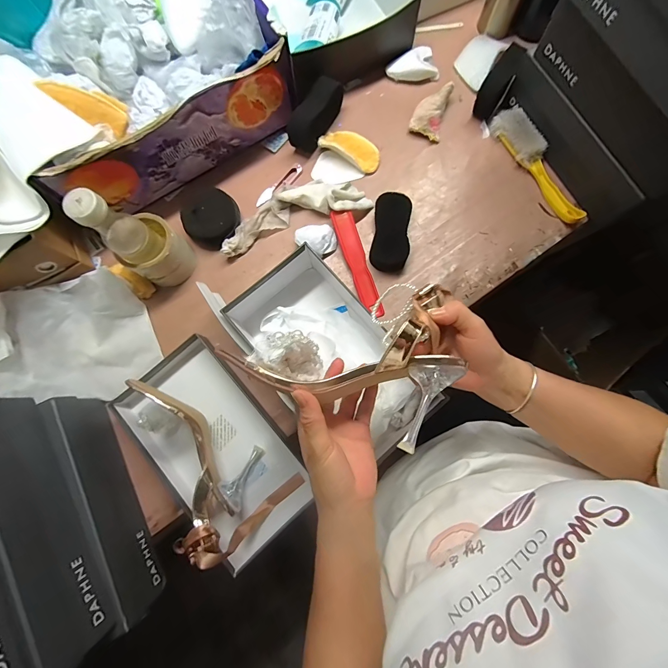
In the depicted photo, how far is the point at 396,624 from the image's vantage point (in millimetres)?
257

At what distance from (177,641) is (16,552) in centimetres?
109.3

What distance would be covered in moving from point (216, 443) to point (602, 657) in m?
0.47

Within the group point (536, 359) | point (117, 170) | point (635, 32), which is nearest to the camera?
point (635, 32)

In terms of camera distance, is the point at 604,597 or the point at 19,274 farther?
the point at 19,274

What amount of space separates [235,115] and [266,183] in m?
0.11

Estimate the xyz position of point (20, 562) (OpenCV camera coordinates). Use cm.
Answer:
(-30.8, 22.5, 34.2)

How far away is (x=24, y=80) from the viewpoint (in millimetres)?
459

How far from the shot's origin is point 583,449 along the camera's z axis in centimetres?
34.2

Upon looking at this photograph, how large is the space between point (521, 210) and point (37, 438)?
0.79m

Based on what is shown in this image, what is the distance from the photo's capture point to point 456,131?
0.58m

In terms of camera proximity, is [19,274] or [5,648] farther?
[19,274]

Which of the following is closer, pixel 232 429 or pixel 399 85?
pixel 232 429

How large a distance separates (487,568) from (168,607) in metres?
1.30

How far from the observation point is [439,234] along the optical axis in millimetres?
558

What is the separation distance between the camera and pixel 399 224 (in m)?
0.54

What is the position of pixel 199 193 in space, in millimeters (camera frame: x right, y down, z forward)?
(-223, -235, 557)

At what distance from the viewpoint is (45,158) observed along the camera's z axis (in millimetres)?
461

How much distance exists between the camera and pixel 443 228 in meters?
0.56

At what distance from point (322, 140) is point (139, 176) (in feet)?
0.98

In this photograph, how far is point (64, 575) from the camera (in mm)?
375

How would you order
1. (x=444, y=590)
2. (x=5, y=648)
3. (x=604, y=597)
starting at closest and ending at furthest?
1. (x=604, y=597)
2. (x=444, y=590)
3. (x=5, y=648)

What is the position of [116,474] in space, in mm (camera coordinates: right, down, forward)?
(-311, 201, 490)
